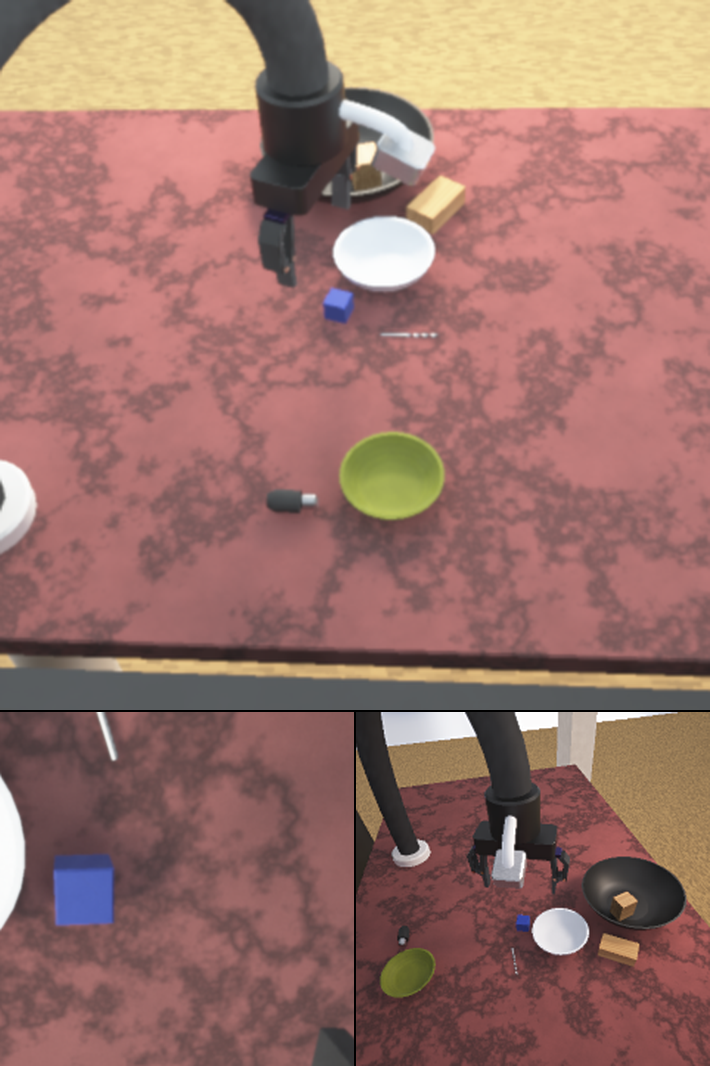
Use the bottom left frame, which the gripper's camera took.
**Question:** Estimate the camera's range to the block at (84, 889). Give it in inches. Round it.
**Answer:** 7 inches

**Question:** What distance is the spot at pixel (274, 765) from the camera at? Give it in inches. Round it.
**Answer:** 8 inches

**Question:** what's the real distance the spot at pixel (219, 943) to the block at (84, 889)
Give it in inches. Round it.
**Answer:** 3 inches

**Question:** The spot at pixel (134, 892) — depth? Give it in inches. Round it.
**Answer:** 8 inches

**Question:** How far is the spot at pixel (18, 981) to the spot at pixel (327, 931)? Give it in inches. Round it.
**Answer:** 6 inches

